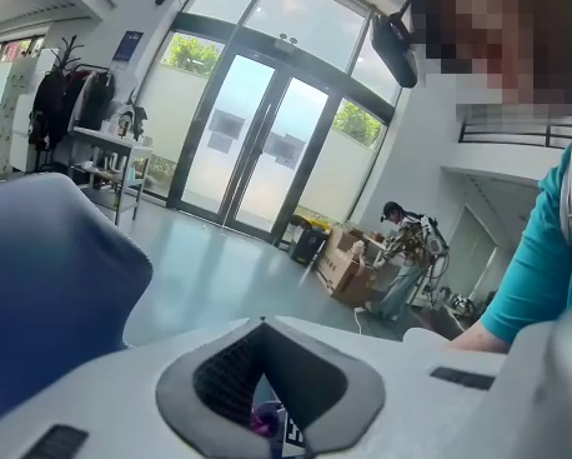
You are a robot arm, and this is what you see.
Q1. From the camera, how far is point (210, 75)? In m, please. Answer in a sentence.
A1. I'd say 2.01 m.

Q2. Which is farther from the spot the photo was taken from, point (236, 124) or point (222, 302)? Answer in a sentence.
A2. Point (236, 124) is the farther one.

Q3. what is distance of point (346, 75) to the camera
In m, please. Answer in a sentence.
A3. It's about 2.30 m away.

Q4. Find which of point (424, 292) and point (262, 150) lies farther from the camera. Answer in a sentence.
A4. Point (424, 292) is farther.

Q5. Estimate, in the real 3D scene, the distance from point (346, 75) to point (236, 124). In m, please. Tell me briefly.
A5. Around 1.81 m.

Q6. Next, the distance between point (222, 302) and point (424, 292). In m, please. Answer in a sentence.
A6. The distance is about 3.95 m.

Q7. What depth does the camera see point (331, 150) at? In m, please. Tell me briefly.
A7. Roughly 2.67 m from the viewpoint.

